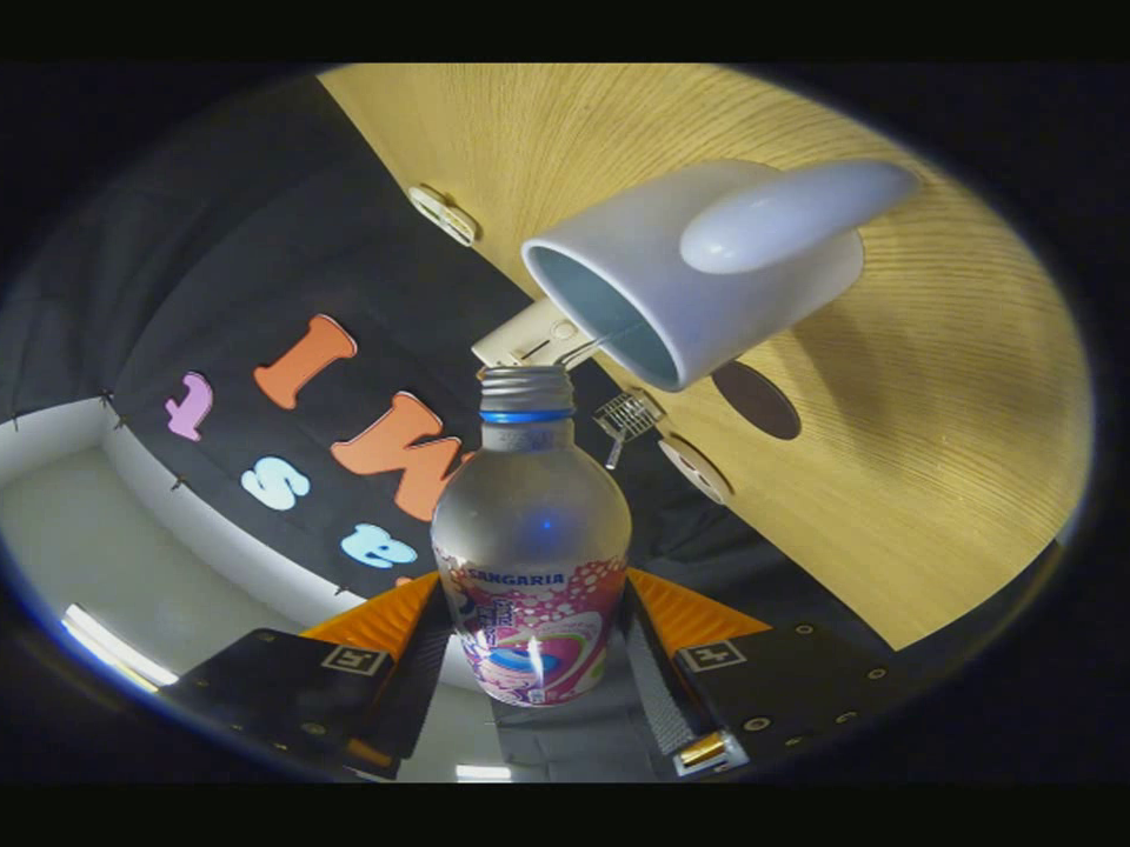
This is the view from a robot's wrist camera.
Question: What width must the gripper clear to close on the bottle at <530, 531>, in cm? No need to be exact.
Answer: 6 cm

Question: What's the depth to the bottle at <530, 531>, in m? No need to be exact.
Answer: 0.10 m

